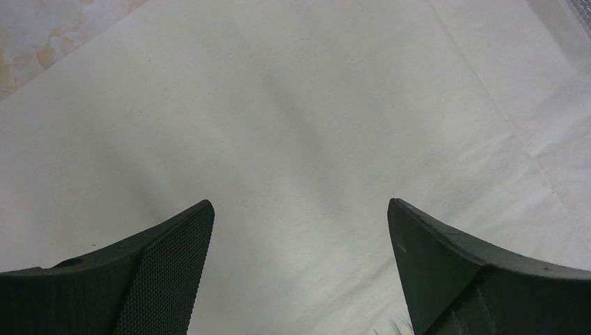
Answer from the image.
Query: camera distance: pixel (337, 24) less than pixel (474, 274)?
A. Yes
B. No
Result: B. No
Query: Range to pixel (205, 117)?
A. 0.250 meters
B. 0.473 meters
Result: A. 0.250 meters
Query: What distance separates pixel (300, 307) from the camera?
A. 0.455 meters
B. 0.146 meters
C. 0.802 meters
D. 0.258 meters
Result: D. 0.258 meters
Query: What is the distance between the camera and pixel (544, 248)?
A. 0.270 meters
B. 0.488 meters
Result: A. 0.270 meters
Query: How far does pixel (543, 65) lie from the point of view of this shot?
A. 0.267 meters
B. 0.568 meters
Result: A. 0.267 meters
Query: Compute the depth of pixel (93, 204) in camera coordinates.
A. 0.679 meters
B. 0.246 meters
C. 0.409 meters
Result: B. 0.246 meters
